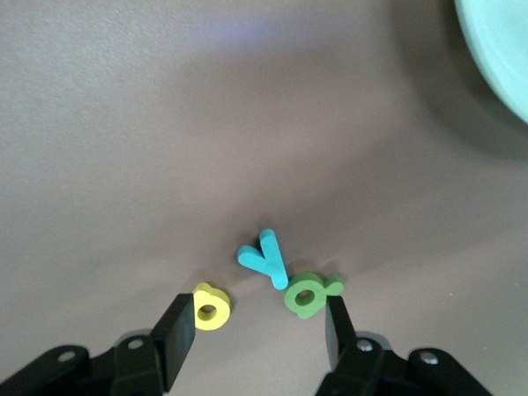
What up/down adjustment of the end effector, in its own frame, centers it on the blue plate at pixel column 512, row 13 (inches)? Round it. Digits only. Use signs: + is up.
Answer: 5
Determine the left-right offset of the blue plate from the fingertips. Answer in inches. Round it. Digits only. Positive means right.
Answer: 4
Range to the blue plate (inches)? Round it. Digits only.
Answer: 6
